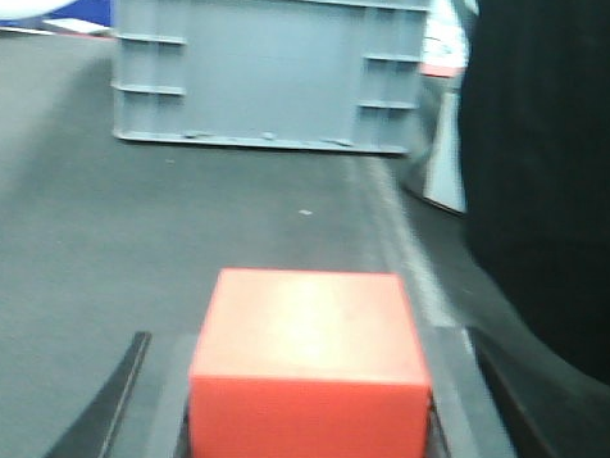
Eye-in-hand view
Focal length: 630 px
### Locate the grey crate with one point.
(260, 67)

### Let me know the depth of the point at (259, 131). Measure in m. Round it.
Along the camera's viewing axis, the point at (259, 131) is 0.85 meters out.

